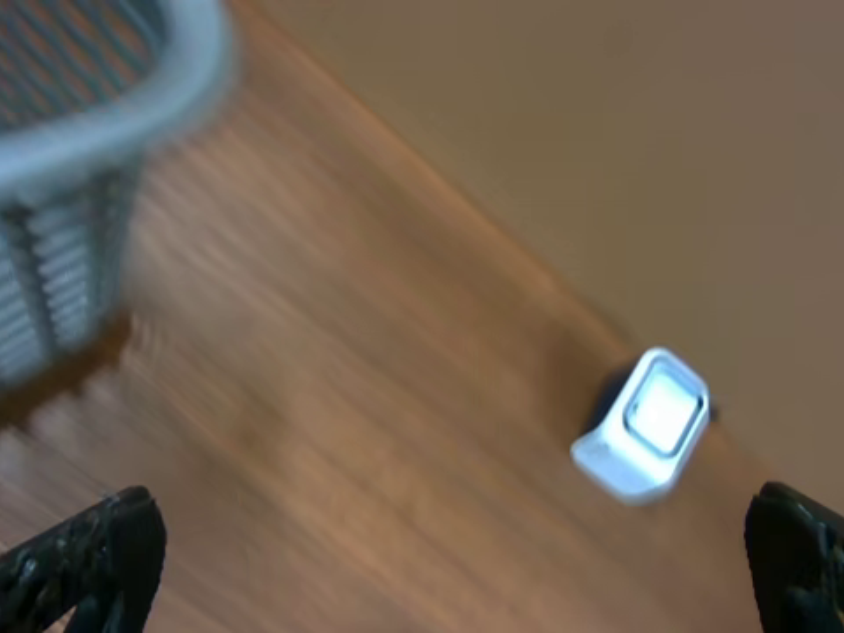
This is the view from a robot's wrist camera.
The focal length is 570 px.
- the grey basket at [48, 85] side relative to gripper (left/right): left
- the grey basket at [48, 85] forward offset from fingertips along the gripper's axis: 28.3 centimetres
